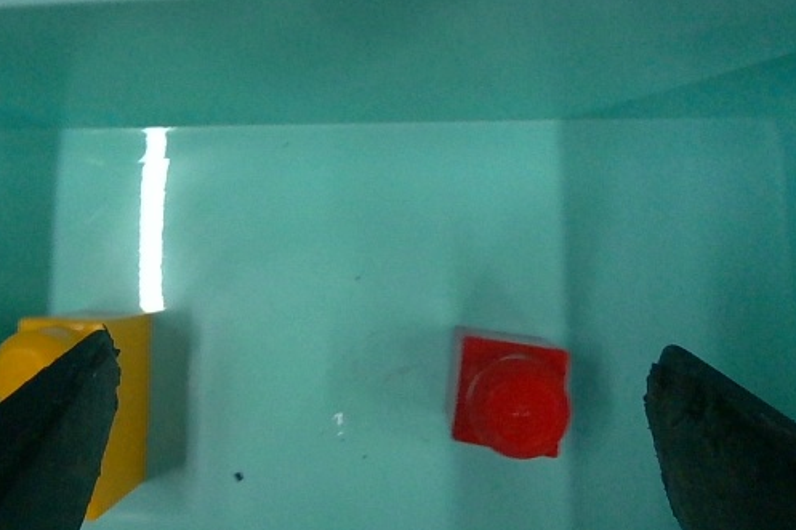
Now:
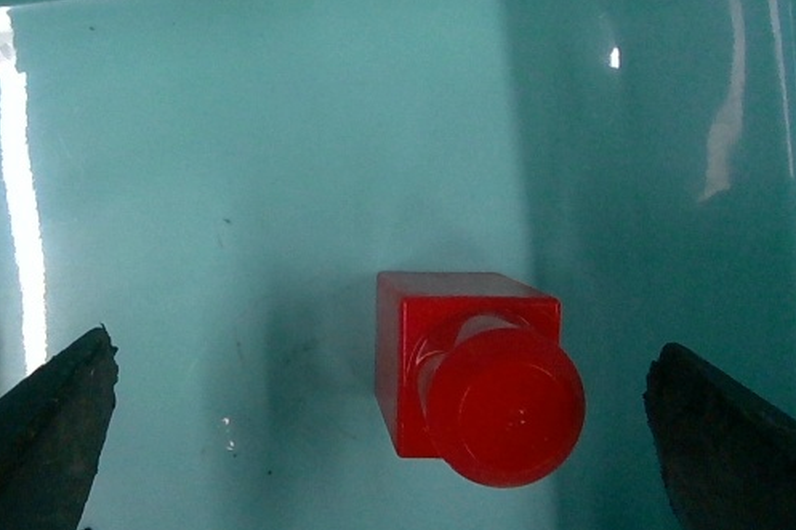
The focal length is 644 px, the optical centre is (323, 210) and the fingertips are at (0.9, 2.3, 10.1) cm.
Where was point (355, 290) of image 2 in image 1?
[439, 336]
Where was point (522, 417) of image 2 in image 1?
[529, 412]
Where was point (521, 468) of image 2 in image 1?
[525, 443]
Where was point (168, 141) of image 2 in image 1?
[324, 222]
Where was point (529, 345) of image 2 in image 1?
[541, 372]
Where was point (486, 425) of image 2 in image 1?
[504, 414]
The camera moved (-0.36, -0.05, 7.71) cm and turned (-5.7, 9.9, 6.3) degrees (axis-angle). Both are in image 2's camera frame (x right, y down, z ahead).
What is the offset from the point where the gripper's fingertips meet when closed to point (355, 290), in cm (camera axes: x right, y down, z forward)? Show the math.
In image 1: (439, 336)
Lens distortion: small
With the camera's turn undone = (439, 336) rotated by (5.7, -9.9, -6.3) degrees = (335, 262)
Parallax in y = 262 - 290 = -28 px
Pixels from centre = 262 - 210 = 52 px
Depth = (focal length × move down - pixels from centre × move ahead) / parallax = (644 × (-0.05) - 52 × 7.71) / (-28) = (-32.2 - 400.92) / (-28) = -433.12 / (-28) = 15.5 cm
Right of the camera = (x - centre x) × depth / focal length = (355 - 323) × 15.5 / 644 = 0.8 cm
Down from the camera = (y - centre y) × depth / focal length = (290 - 210) × 15.5 / 644 = 1.9 cm
Offset = (right, down, depth) - fingertips = (0.8, 1.9, 15.5) - (0.9, 2.3, 10.1) = (-0.1, -0.4, 5.4) cm
Between the fingers? no
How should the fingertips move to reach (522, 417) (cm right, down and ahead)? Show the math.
In image 1: (529, 412)
Lens distortion: small
With the camera's turn undone = (529, 412) rotated by (5.7, -9.9, -6.3) degrees = (424, 321)
Parallax in x = 424 - 522 = -98 px
Pixels from centre = 424 - 323 = 101 px
Depth = (focal length × move right - pixels from centre × move ahead) / parallax = (644 × (-0.36) - 101 × 7.71) / (-98) = (-231.84 - 778.71) / (-98) = -1010.55 / (-98) = 10.3 cm
Right of the camera = (x - centre x) × depth / focal length = (522 - 323) × 10.3 / 644 = 3.2 cm
Down from the camera = (y - centre y) × depth / focal length = (417 - 210) × 10.3 / 644 = 3.3 cm
Offset = (right, down, depth) - fingertips = (3.2, 3.3, 10.3) - (0.9, 2.3, 10.1) = (2.3, 1.0, 0.2) cm
Between the fingers? maybe
